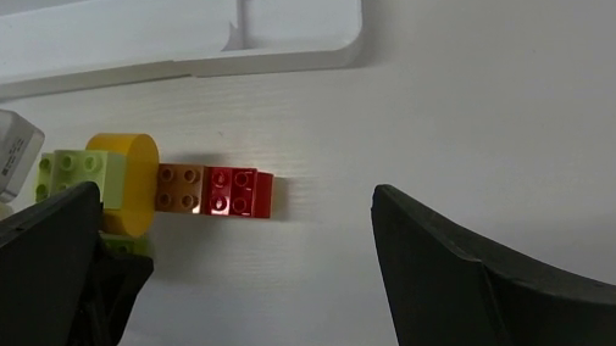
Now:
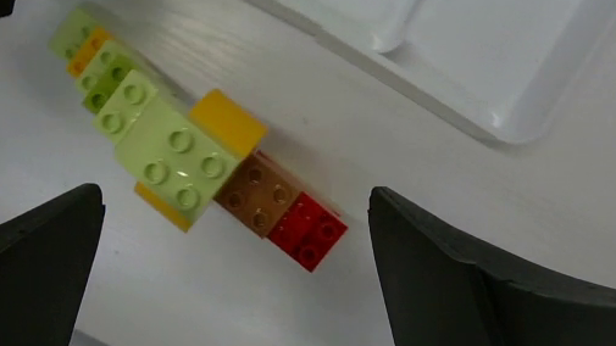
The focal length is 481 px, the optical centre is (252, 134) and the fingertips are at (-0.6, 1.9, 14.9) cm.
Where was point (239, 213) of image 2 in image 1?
[173, 207]
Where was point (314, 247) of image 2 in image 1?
[240, 197]
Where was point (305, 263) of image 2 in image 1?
[240, 212]
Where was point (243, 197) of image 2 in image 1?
[169, 194]
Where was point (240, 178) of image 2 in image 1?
[160, 181]
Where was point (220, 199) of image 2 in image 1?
[156, 206]
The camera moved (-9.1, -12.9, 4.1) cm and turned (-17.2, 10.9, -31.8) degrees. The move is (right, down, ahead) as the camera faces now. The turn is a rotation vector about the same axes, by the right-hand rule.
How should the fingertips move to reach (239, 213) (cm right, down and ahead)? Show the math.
Same point in image 1: (173, 207)
Lens distortion: small
Corrected for the turn = (173, 207) rotated by (17.2, -10.9, 31.8) degrees = (89, -14)
Shift in y = -14 - 213 = -227 px
Pixels from centre = -14 - 134 = -148 px
Depth = (focal length * move down - pixels from centre * move ahead) / shift = (481 * (-12.9) - (-148) * 4.1) / (-227) = (-6204.9 - (-606.8)) / (-227) = -5598.1 / (-227) = 24.7 cm
Right of the camera = (x - centre x) * depth / focal length = (239 - 252) * 24.7 / 481 = -0.7 cm
Down from the camera = (y - centre y) * depth / focal length = (213 - 134) * 24.7 / 481 = 4.1 cm
Offset = (right, down, depth) - fingertips = (-0.7, 4.1, 24.7) - (-0.6, 1.9, 14.9) = (-0.1, 2.2, 9.8) cm
If I closed now, would that point be between the fingertips? no
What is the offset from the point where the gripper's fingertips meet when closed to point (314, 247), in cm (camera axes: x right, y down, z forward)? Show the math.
Same point in image 1: (240, 197)
Lens distortion: small
Corrected for the turn = (240, 197) rotated by (17.2, -10.9, 31.8) degrees = (158, 16)
Shift in y = 16 - 247 = -231 px
Pixels from centre = 16 - 134 = -118 px
Depth = (focal length * move down - pixels from centre * move ahead) / shift = (481 * (-12.9) - (-118) * 4.1) / (-231) = (-6204.9 - (-483.8)) / (-231) = -5721.1 / (-231) = 24.8 cm
Right of the camera = (x - centre x) * depth / focal length = (314 - 252) * 24.8 / 481 = 3.2 cm
Down from the camera = (y - centre y) * depth / focal length = (247 - 134) * 24.8 / 481 = 5.8 cm
Offset = (right, down, depth) - fingertips = (3.2, 5.8, 24.8) - (-0.6, 1.9, 14.9) = (3.8, 3.9, 9.9) cm
If I closed now, would that point be between the fingertips? no
